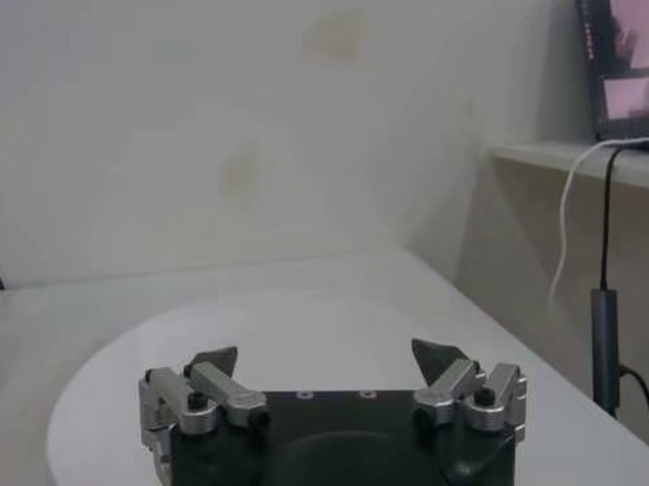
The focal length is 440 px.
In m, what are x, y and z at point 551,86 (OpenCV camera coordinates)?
(0.356, -0.246, 0.700)

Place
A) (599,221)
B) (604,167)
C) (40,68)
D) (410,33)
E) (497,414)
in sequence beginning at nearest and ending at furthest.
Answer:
(497,414)
(604,167)
(40,68)
(410,33)
(599,221)

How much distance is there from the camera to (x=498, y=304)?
79.9 centimetres

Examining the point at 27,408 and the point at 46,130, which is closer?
the point at 27,408

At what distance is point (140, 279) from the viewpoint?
632 millimetres

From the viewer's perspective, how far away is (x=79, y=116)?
57.8 centimetres

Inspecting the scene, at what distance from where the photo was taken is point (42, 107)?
22.26 inches

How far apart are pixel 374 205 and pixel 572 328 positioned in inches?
18.57

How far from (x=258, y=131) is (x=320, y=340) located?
1.102 ft

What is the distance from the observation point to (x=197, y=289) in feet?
1.937

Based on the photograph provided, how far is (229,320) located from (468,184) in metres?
0.459

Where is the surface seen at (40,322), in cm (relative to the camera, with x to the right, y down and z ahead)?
(-34.7, 9.7, 51.1)

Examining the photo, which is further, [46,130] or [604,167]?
[46,130]

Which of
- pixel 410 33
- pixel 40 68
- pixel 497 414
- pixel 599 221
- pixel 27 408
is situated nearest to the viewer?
pixel 497 414

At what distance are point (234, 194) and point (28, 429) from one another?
0.399 m

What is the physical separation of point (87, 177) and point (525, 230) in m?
0.705

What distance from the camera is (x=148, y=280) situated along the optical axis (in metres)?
0.626

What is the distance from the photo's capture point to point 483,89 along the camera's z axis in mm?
680

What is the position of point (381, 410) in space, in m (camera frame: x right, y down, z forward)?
(0.020, 0.060, 0.155)

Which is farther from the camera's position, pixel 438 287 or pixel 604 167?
pixel 438 287

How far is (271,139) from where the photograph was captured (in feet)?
2.097

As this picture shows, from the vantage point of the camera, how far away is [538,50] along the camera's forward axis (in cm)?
68.0

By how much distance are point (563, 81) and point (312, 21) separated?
0.408m
